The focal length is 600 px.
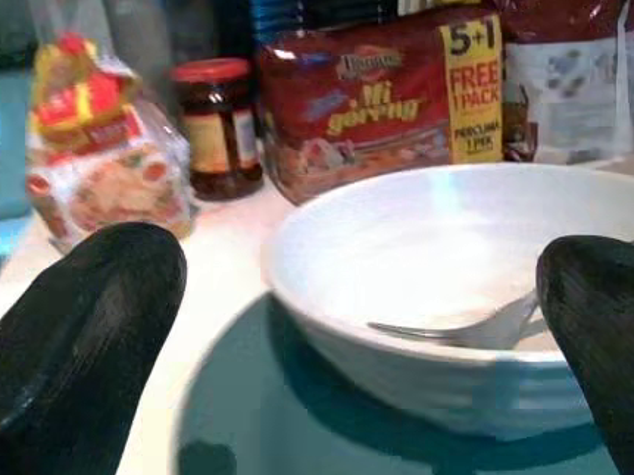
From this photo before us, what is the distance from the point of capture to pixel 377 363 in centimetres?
16.1

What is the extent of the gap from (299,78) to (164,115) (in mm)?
97

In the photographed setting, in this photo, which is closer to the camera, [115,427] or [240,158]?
[115,427]

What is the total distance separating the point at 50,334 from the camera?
6.5 cm

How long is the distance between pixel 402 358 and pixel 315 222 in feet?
0.360

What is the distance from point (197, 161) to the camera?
46.8 centimetres

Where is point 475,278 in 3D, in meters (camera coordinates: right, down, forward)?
(0.071, 0.018, 0.268)

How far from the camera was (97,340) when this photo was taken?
0.071 m

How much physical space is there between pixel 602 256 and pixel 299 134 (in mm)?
350

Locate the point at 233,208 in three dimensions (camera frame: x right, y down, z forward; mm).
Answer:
(-65, -23, 460)

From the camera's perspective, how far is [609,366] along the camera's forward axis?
0.277 ft

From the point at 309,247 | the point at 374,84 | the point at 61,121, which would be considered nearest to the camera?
the point at 309,247

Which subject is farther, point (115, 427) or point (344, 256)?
point (344, 256)

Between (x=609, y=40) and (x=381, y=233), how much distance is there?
11.18 inches

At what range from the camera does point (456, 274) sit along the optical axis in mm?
271

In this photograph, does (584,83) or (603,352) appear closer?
(603,352)

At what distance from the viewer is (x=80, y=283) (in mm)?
73

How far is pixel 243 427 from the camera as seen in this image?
0.664ft

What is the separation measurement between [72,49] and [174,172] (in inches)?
4.07

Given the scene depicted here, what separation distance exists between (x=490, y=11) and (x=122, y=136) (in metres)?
0.283

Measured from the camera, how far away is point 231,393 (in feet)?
0.707

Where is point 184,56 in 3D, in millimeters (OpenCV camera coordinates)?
(-111, -150, 486)

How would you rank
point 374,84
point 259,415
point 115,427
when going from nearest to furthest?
1. point 115,427
2. point 259,415
3. point 374,84
